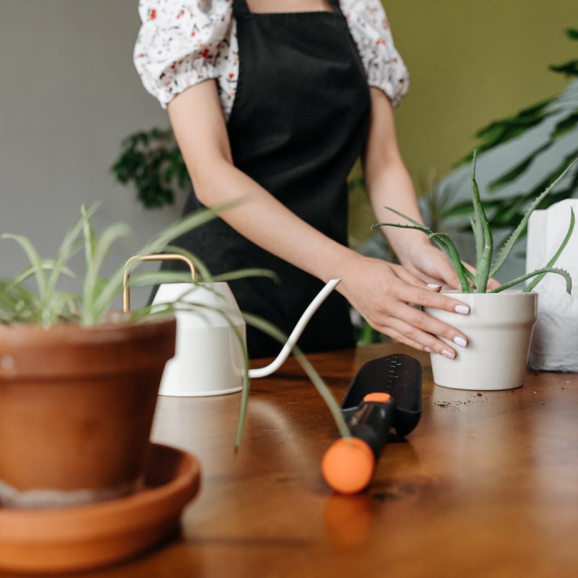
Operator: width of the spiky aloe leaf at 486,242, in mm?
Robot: about 24 mm
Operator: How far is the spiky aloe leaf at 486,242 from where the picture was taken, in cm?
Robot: about 143.3 cm
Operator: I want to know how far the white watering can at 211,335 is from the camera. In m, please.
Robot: about 1.356 m
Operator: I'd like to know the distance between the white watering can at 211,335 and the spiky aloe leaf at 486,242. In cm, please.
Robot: about 41.8 cm
